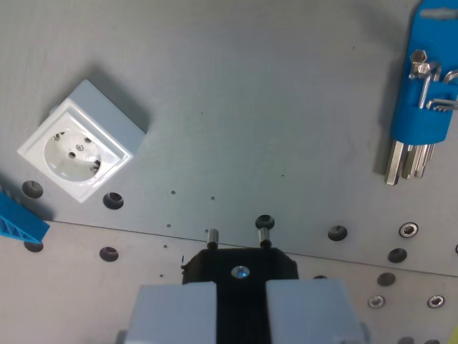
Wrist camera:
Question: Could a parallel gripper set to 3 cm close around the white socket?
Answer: no

